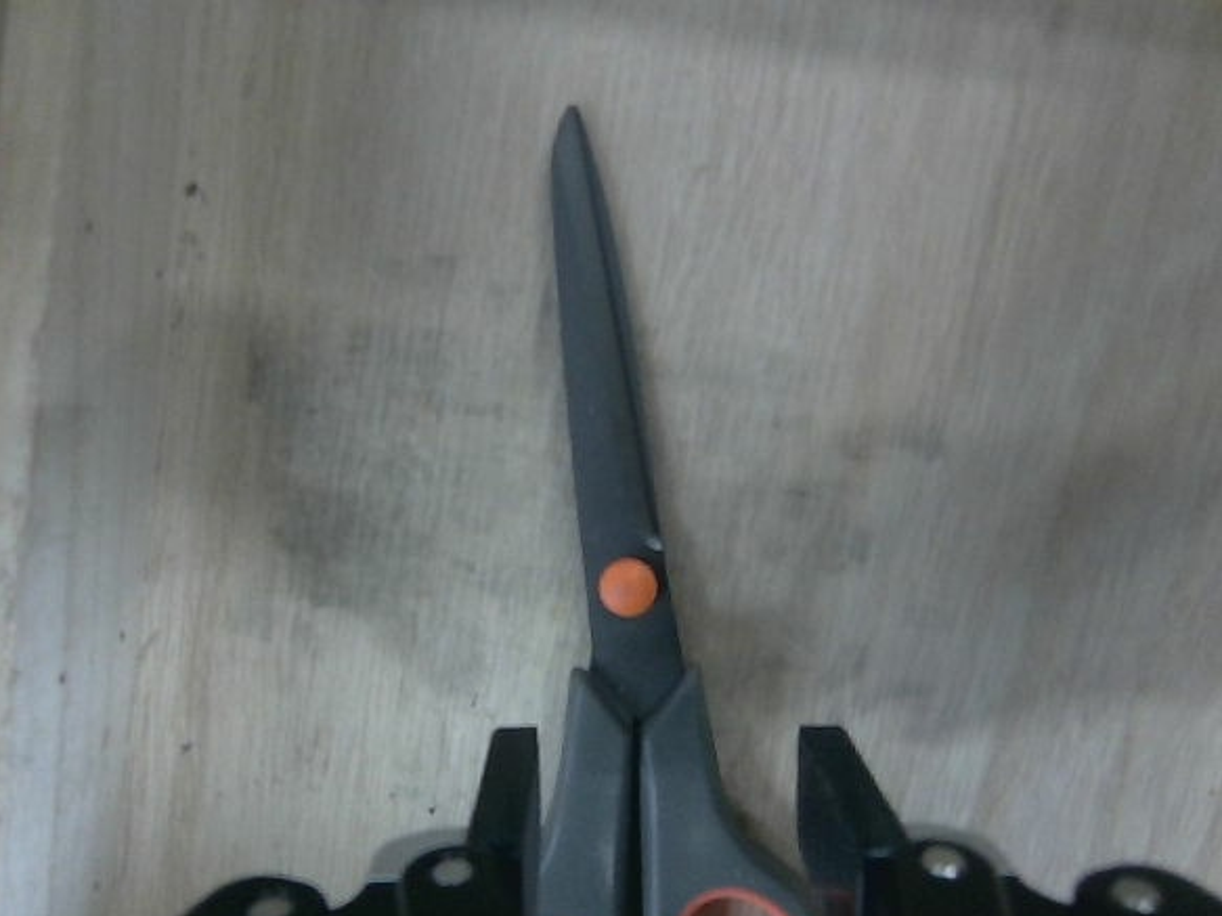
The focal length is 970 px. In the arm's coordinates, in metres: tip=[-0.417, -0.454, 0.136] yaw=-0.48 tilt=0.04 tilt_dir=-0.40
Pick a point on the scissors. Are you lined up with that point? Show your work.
Scissors: at (644, 847)
Where the gripper would land: (667, 854)
Offset right in the picture ≈ -0.005 m
Offset up in the picture ≈ 0.002 m
Picture right, in the arm's axes = (cos(yaw), sin(yaw)) = (cos(-0.48), sin(-0.48)) = (0.887, -0.462)
Picture up, in the arm's axes = (-sin(yaw), cos(yaw)) = (0.462, 0.887)
Move = offset right · picture right + offset up · picture up = -0.005 · (0.887, -0.462) + 0.002 · (0.462, 0.887) = (-0.004, 0.004) m
Goal = tip + move = (-0.417, -0.454) + (-0.004, 0.004) = (-0.421, -0.450) m
Length of the move = √((-0.004)² + 0.004²) = 0.006 m
Lined up (within 0.02 m)? 0.006 < 0.02, so yes
